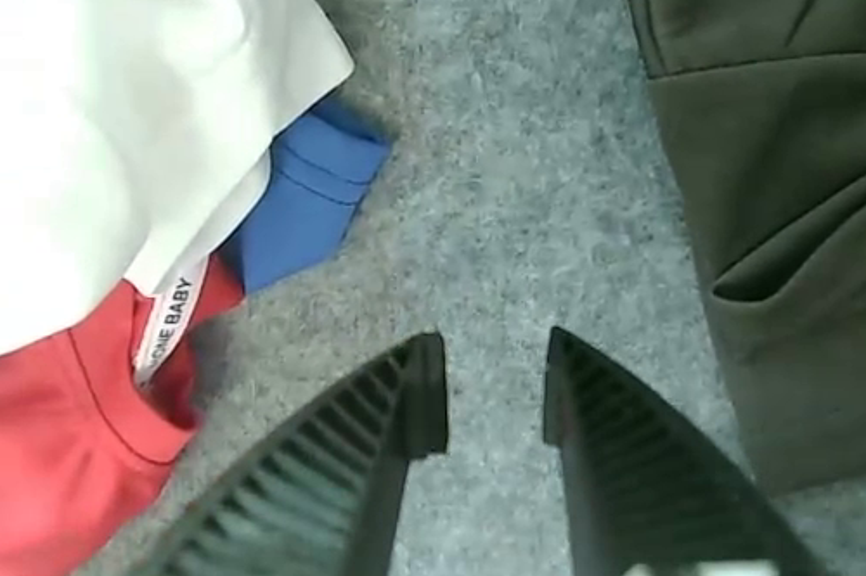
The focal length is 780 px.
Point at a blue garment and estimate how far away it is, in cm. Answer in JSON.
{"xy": [312, 201], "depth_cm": 19.6}
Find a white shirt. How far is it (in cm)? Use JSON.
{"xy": [80, 35], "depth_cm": 13.7}
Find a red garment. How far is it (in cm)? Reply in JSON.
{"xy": [28, 485], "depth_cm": 19.8}
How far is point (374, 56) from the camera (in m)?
0.199
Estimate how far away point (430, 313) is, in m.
0.209
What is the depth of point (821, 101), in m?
0.188
